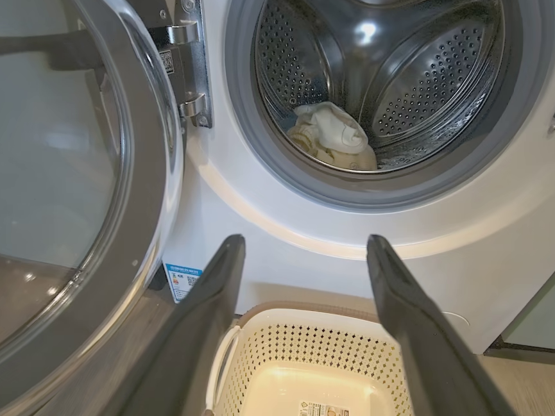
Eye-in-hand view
- direct distance the metal hinge @ (189, 59)–the point at (123, 181): 14.7 cm
- the point at (224, 202) / the point at (466, 224) distance: 32.4 cm
- closest to lens, the metal hinge @ (189, 59) or the point at (466, 224): the metal hinge @ (189, 59)
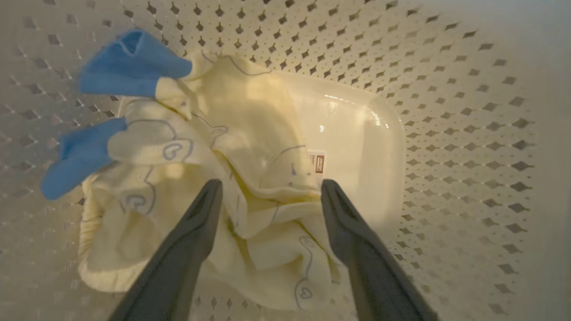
- direct distance the perforated basket walls @ (461, 125)–the point at (417, 21): 6.7 cm
- the point at (510, 206) / the point at (510, 34) distance: 8.4 cm
- closest to lens, the point at (172, 40) or the point at (504, 308): the point at (504, 308)
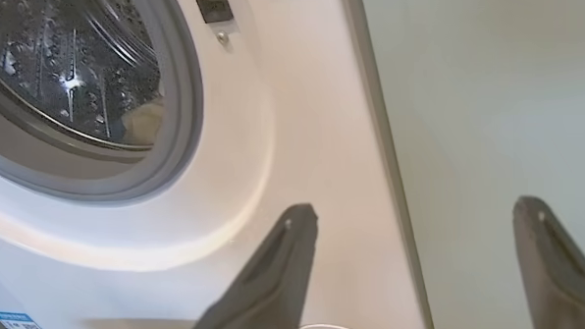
- direct distance the point at (540, 217)–the point at (281, 180): 32.5 cm
- the point at (84, 30) / the point at (32, 315) distance: 38.5 cm
- closest to lens, the point at (435, 153) or the point at (540, 217): the point at (540, 217)
